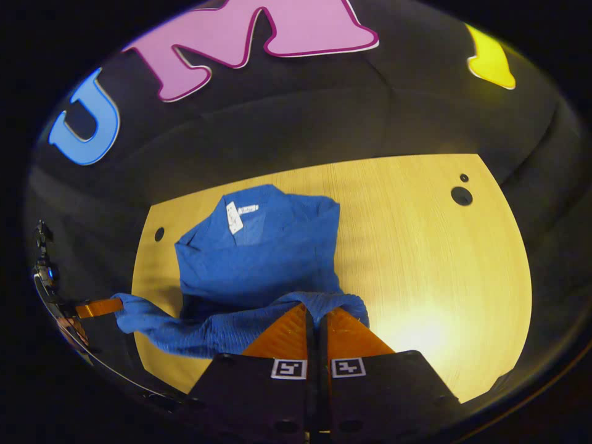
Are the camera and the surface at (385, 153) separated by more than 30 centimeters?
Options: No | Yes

Yes

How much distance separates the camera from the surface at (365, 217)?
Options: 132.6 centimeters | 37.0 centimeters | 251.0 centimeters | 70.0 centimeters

37.0 centimeters

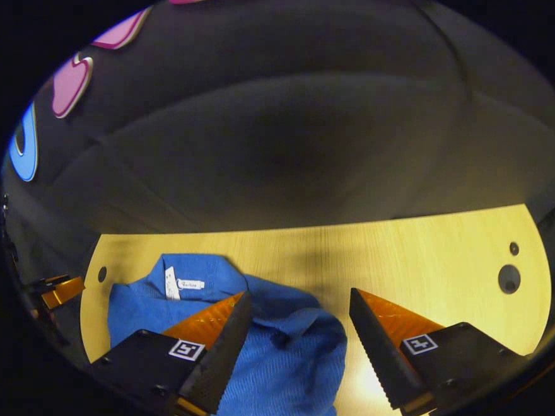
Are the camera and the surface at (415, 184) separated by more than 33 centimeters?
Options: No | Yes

No

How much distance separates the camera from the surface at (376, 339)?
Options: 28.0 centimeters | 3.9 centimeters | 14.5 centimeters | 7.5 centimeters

7.5 centimeters

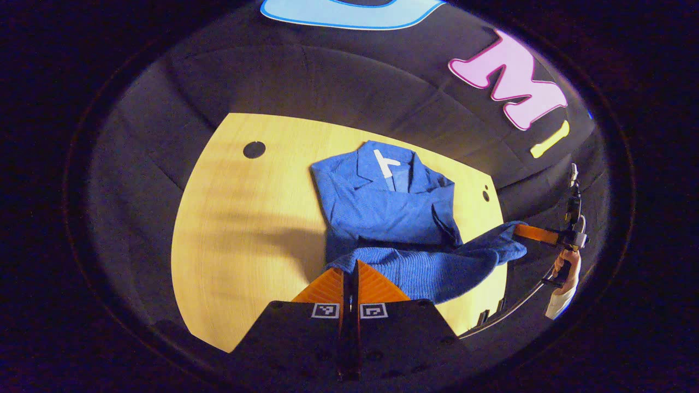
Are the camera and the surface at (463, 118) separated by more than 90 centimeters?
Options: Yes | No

No

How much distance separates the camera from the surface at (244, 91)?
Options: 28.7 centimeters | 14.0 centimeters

28.7 centimeters

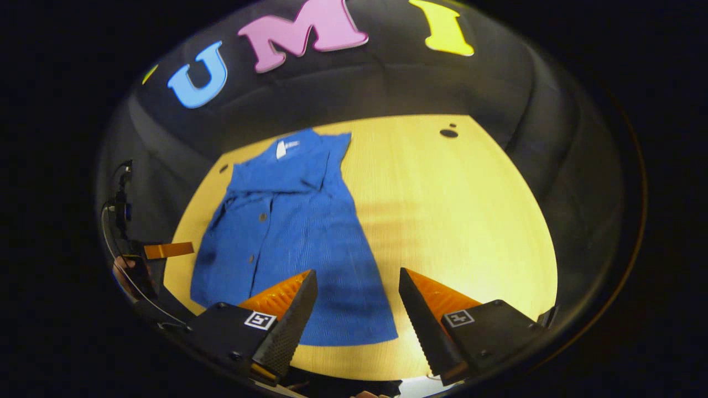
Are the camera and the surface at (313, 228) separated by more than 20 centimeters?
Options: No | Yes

Yes

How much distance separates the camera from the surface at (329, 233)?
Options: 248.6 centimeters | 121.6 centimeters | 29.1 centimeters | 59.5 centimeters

29.1 centimeters

